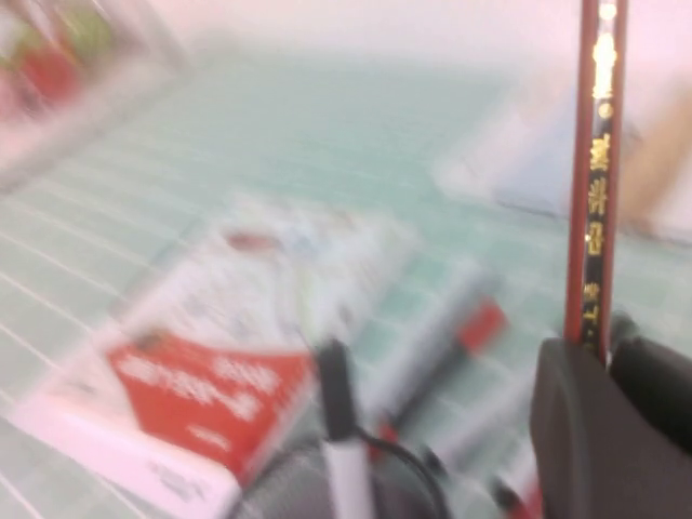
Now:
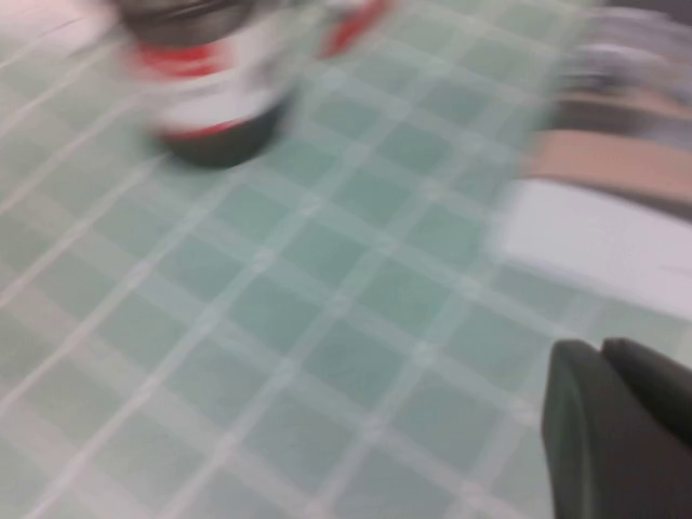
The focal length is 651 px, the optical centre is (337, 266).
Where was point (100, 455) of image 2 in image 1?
out of view
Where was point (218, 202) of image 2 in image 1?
out of view
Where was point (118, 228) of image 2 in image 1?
out of view
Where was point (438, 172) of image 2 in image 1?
out of view
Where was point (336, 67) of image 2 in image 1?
out of view
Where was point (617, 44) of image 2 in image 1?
out of view
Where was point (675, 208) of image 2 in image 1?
out of view
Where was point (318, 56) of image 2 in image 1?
out of view
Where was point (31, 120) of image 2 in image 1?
out of view
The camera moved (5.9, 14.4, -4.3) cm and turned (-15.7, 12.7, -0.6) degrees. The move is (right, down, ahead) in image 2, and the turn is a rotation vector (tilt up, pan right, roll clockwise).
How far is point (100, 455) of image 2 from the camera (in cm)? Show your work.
In image 1: out of view, so can't triangulate
Depth ≈ 21.4 cm
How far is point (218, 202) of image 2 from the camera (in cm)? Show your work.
In image 1: out of view, so can't triangulate
Depth ≈ 26.8 cm
